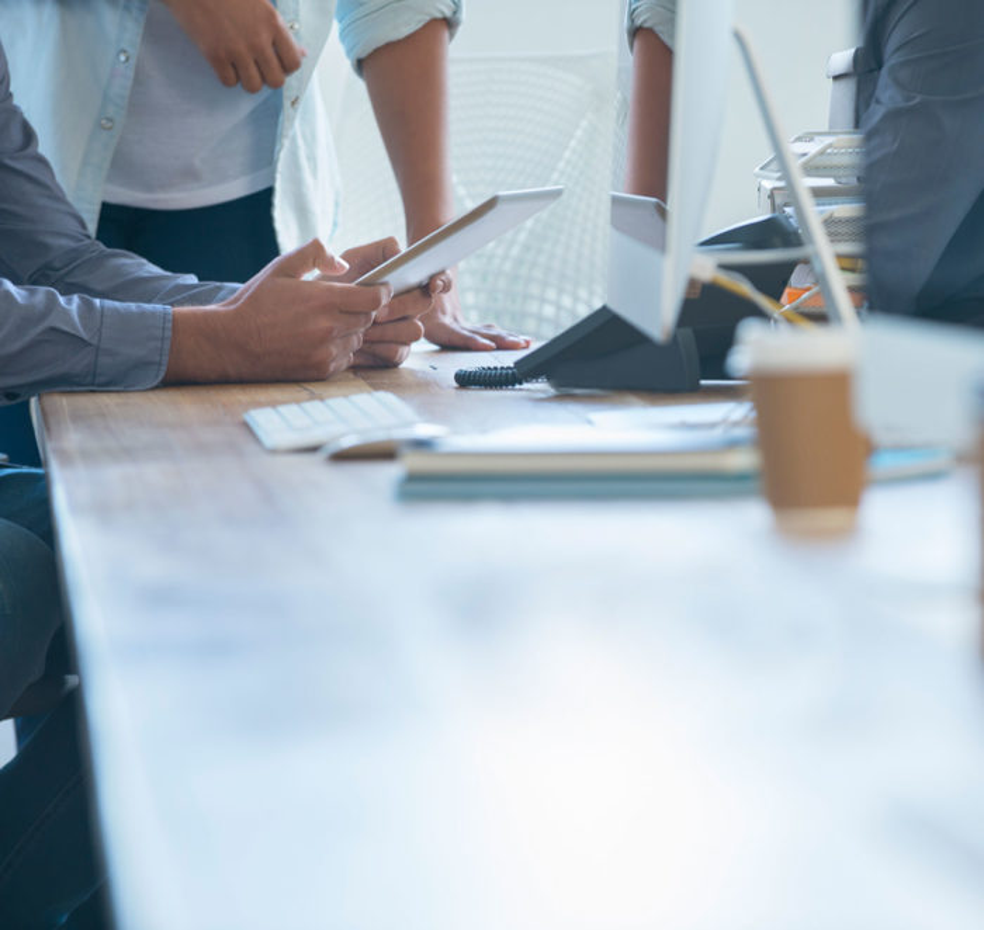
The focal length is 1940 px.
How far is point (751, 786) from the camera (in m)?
0.916
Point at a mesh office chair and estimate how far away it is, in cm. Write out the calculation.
Position in the image: (506, 156)
Opposite edges: (349, 77), (605, 260)
Span in the image = sqrt((605 - 349)**2 + (260 - 77)**2) = 315 px
Real span ~ 43.5 cm
Distance from the camera = focal length * real span / span in the image = 1940 * 43.5 / 315 = 267.9 cm
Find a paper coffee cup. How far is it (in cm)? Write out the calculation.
Position in the image: (806, 424)
Opposite edges: (789, 329), (825, 531)
Span in the image = sqrt((825 - 789)**2 + (531 - 329)**2) = 205 px
Real span ~ 12.2 cm
Distance from the camera = focal length * real span / span in the image = 1940 * 12.2 / 205 = 115.5 cm
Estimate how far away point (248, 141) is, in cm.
210.8
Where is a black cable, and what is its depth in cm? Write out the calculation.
Position in the image: (489, 377)
Opposite edges: (454, 377), (541, 378)
Span in the image = sqrt((541 - 454)**2 + (378 - 377)**2) = 87 px
Real span ~ 7.8 cm
Distance from the camera = focal length * real span / span in the image = 1940 * 7.8 / 87 = 173.9 cm
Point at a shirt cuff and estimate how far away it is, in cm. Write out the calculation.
Position in the image: (132, 346)
Opposite edges: (115, 389), (148, 305)
Span in the image = sqrt((148 - 115)**2 + (389 - 305)**2) = 90 px
Real span ~ 8.0 cm
Distance from the camera = focal length * real span / span in the image = 1940 * 8.0 / 90 = 172.4 cm
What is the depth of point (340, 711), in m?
0.960
